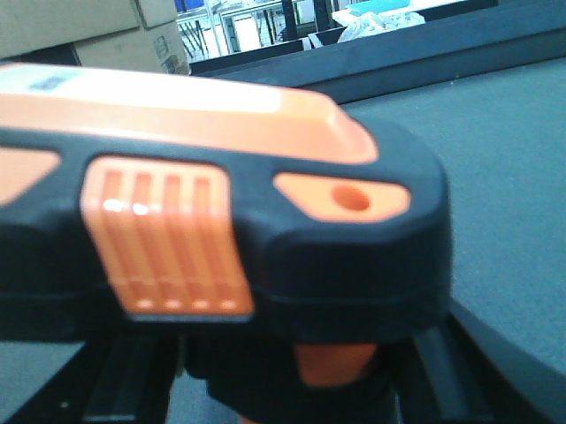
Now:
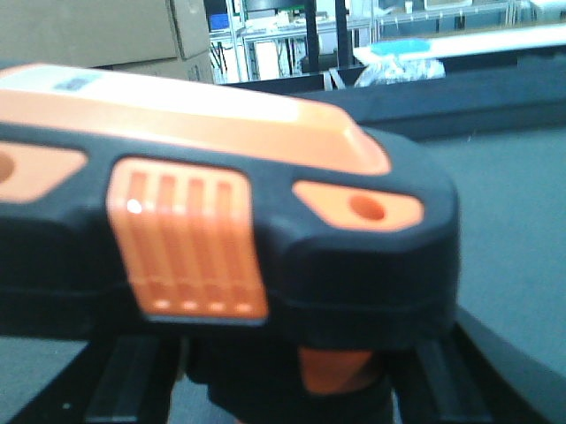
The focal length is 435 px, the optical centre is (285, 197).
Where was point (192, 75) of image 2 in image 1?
[159, 46]
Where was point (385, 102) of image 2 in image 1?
[361, 54]
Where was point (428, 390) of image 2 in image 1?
moved
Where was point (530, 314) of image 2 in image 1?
[521, 249]
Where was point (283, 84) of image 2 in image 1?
[262, 53]
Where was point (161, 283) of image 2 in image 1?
moved
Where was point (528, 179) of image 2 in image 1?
[514, 117]
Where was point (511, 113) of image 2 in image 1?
[494, 53]
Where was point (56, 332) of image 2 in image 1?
on the gripper
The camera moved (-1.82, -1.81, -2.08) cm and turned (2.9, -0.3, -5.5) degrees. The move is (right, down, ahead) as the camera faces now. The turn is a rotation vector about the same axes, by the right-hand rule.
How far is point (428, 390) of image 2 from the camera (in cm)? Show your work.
In image 1: it moved, so can't triangulate
Estimated depth ≈ 7.8 cm
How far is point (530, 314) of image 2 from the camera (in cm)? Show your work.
In image 1: (521, 249)
Lens distortion: small
With the camera's turn undone = (521, 249) rotated by (-2.9, 0.3, 5.5) degrees = (519, 294)
Shift in y = 294 - 314 = -20 px
Pixels from centre = 294 - 197 = 97 px
Depth = (focal length × move down - pixels from centre × move ahead) / shift = (435 × (-1.81) - 97 × (-2.08)) / (-20) = (-787.35 - (-201.76)) / (-20) = -585.59 / (-20) = 29.3 cm
